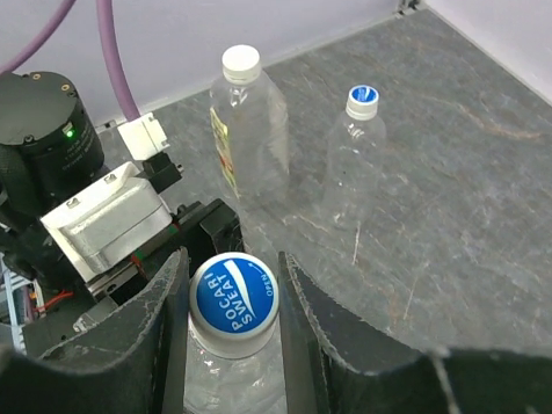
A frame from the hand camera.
Check which of the point at (494, 277) and the point at (263, 15) is farther from the camera.
A: the point at (494, 277)
B: the point at (263, 15)
Answer:
B: the point at (263, 15)
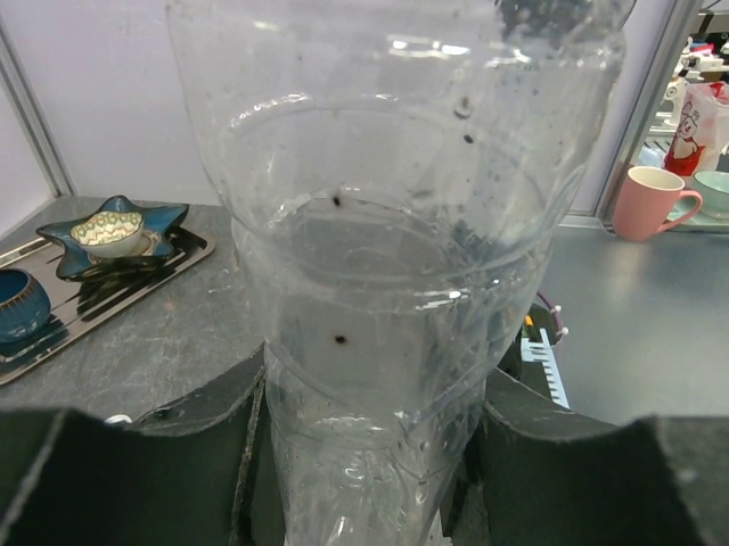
Check which of the point at (702, 72) and the point at (320, 364) is farther from the camera.
A: the point at (320, 364)
B: the point at (702, 72)
Answer:
B: the point at (702, 72)
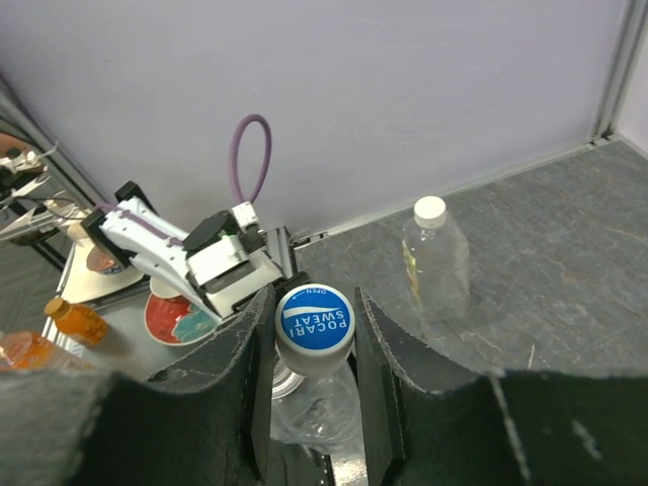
Check which of the point at (462, 323) and the point at (161, 319) is farther from the camera.
A: the point at (462, 323)
B: the point at (161, 319)
Answer:
B: the point at (161, 319)
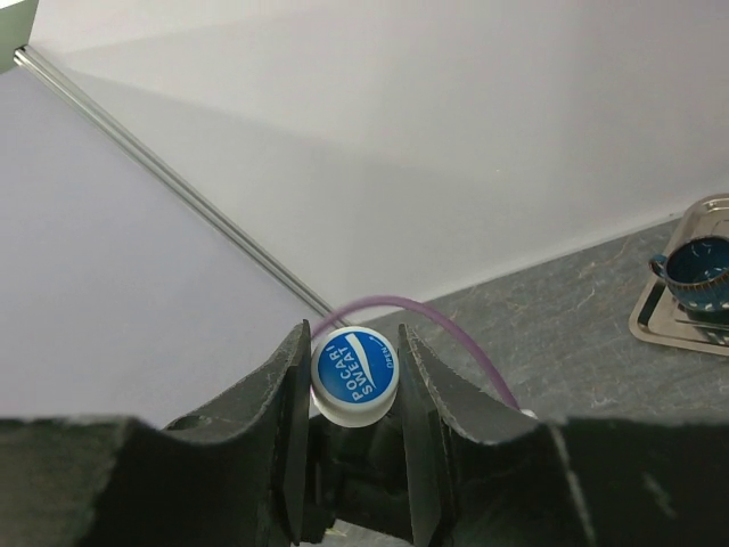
Check which of the point at (244, 437) and the point at (571, 92) is farther from the camera.
A: the point at (244, 437)
B: the point at (571, 92)
Answer:
B: the point at (571, 92)
